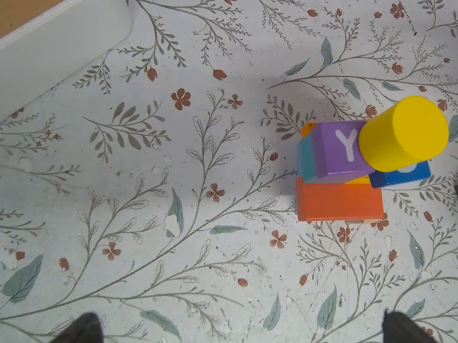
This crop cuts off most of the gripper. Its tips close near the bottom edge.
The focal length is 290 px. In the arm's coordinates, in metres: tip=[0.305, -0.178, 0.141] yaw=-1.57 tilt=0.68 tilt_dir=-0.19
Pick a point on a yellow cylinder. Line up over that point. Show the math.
Yellow cylinder: pixel (402, 137)
Going straight down, the gripper lands at: (216, 270)
Offset right in the image ≈ 0.079 m
Offset up in the image ≈ 0.069 m
Image right, in the arm's axes = (cos(yaw), sin(yaw)) = (cos(-1.57), sin(-1.57)) = (0.001, -1.000)
Image up, in the arm's axes = (-sin(yaw), cos(yaw)) = (1.000, 0.001)
Move = offset right * image right + offset up * image up = 0.079 * (0.001, -1.000) + 0.069 * (1.000, 0.001) = (0.069, -0.079) m
New position = tip + move = (0.305, -0.178) + (0.069, -0.079) = (0.374, -0.257) m
Distance to move = sqrt(0.069^2 + (-0.079)^2) = 0.105 m
Lined up before the move (within 0.02 m)? 0.105 >= 0.02, so no
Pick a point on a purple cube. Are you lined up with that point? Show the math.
Purple cube: pixel (341, 164)
Going straight down, the gripper lands at: (216, 270)
Offset right in the image ≈ 0.064 m
Offset up in the image ≈ 0.063 m
Image right, in the arm's axes = (cos(yaw), sin(yaw)) = (cos(-1.57), sin(-1.57)) = (0.001, -1.000)
Image up, in the arm's axes = (-sin(yaw), cos(yaw)) = (1.000, 0.001)
Move = offset right * image right + offset up * image up = 0.064 * (0.001, -1.000) + 0.063 * (1.000, 0.001) = (0.063, -0.064) m
New position = tip + move = (0.305, -0.178) + (0.063, -0.064) = (0.368, -0.242) m
Distance to move = sqrt(0.063^2 + (-0.064)^2) = 0.090 m
Lined up (within 0.02 m)? 0.090 >= 0.02, so no
